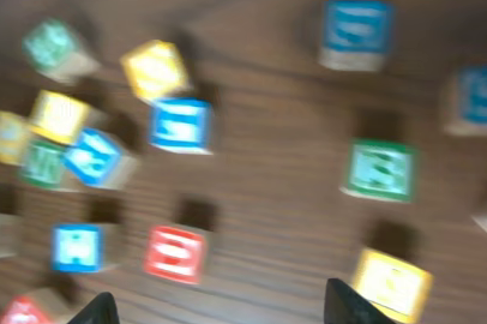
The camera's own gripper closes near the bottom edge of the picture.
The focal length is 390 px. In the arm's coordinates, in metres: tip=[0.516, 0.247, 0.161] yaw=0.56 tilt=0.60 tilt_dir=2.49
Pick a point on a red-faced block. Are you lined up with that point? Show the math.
Red-faced block: at (178, 251)
Going straight down, the gripper lands at: (268, 263)
Error right in the picture ≈ -0.052 m
Error up in the picture ≈ 0.009 m
Picture right, in the arm's axes = (cos(yaw), sin(yaw)) = (cos(0.56), sin(0.56)) = (0.847, 0.531)
Picture up, in the arm's axes = (-sin(yaw), cos(yaw)) = (-0.531, 0.847)
Move = error right × picture right + error up × picture up = -0.052 × (0.847, 0.531) + 0.009 × (-0.531, 0.847) = (-0.049, -0.020) m
New position = tip + move = (0.516, 0.247) + (-0.049, -0.020) = (0.467, 0.227) m
Distance to move = √((-0.049)² + (-0.020)²) = 0.053 m
Lined up (within 0.02 m)? 0.053 ≥ 0.02, so no
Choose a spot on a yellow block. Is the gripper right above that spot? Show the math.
Yellow block: at (4, 136)
Going straight down, the gripper lands at: (268, 263)
Error right in the picture ≈ -0.181 m
Error up in the picture ≈ 0.086 m
Picture right, in the arm's axes = (cos(yaw), sin(yaw)) = (cos(0.56), sin(0.56)) = (0.847, 0.531)
Picture up, in the arm's axes = (-sin(yaw), cos(yaw)) = (-0.531, 0.847)
Move = error right × picture right + error up × picture up = -0.181 × (0.847, 0.531) + 0.086 × (-0.531, 0.847) = (-0.199, -0.023) m
New position = tip + move = (0.516, 0.247) + (-0.199, -0.023) = (0.317, 0.224) m
Distance to move = √((-0.199)² + (-0.023)²) = 0.200 m
Lined up (within 0.02 m)? 0.200 ≥ 0.02, so no
